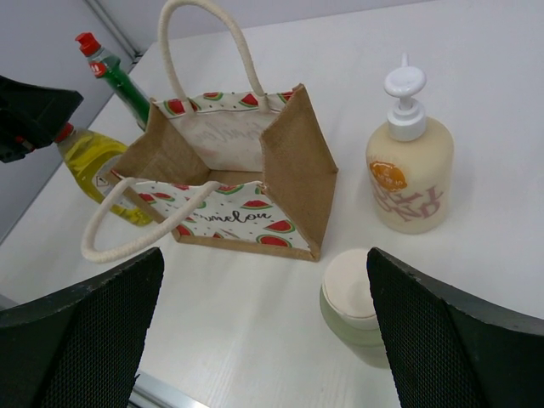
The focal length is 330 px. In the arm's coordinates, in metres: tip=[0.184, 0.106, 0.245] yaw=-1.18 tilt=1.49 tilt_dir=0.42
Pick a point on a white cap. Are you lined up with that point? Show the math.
White cap: pixel (350, 298)
Spot straight below the gripper: (324, 324)
Gap right in the picture ≈ 0.025 m
Gap up in the picture ≈ 0.005 m
Picture right, in the arm's axes = (cos(yaw), sin(yaw)) = (cos(-1.18), sin(-1.18)) = (0.381, -0.925)
Picture up, in the arm's axes = (-sin(yaw), cos(yaw)) = (0.925, 0.381)
Move = gap right · picture right + gap up · picture up = 0.025 · (0.381, -0.925) + 0.005 · (0.925, 0.381) = (0.014, -0.021) m
Goal = tip + move = (0.184, 0.106) + (0.014, -0.021) = (0.198, 0.085) m
Length of the move = √(0.014² + (-0.021)²) = 0.025 m
Lined up (within 0.02 m)? 0.025 ≥ 0.02, so no
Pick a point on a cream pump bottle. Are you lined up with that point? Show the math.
Cream pump bottle: pixel (410, 170)
Spot straight below the gripper: (324, 324)
Gap right in the picture ≈ 0.086 m
Gap up in the picture ≈ 0.120 m
Picture right, in the arm's axes = (cos(yaw), sin(yaw)) = (cos(-1.18), sin(-1.18)) = (0.381, -0.925)
Picture up, in the arm's axes = (-sin(yaw), cos(yaw)) = (0.925, 0.381)
Move = gap right · picture right + gap up · picture up = 0.086 · (0.381, -0.925) + 0.120 · (0.925, 0.381) = (0.144, -0.034) m
Goal = tip + move = (0.184, 0.106) + (0.144, -0.034) = (0.328, 0.072) m
Length of the move = √(0.144² + (-0.034)²) = 0.148 m
Lined up (within 0.02 m)? 0.148 ≥ 0.02, so no
